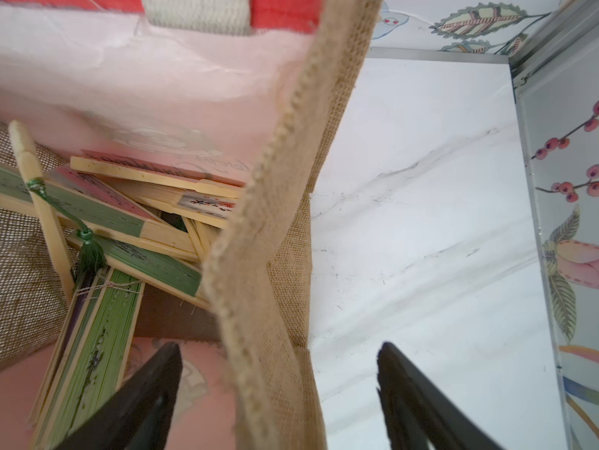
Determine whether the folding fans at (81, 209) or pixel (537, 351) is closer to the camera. folding fans at (81, 209)
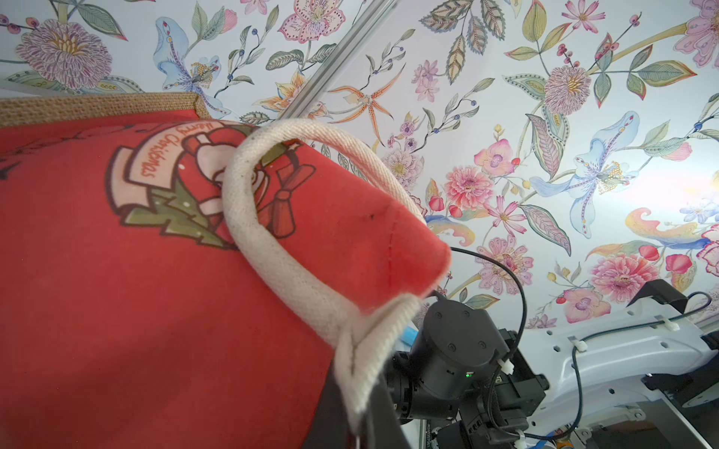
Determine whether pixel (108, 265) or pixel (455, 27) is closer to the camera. pixel (108, 265)
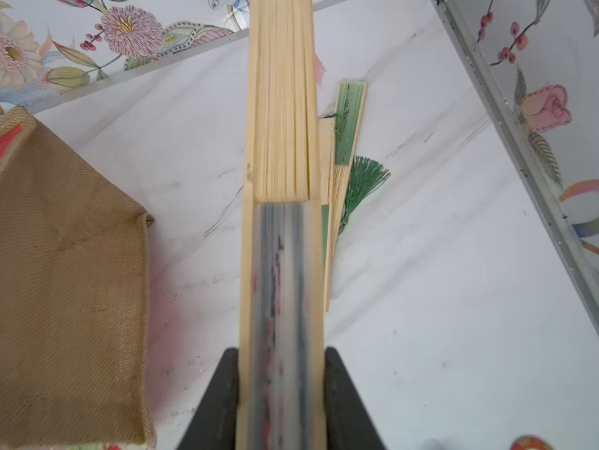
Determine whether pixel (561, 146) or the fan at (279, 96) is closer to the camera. fan at (279, 96)
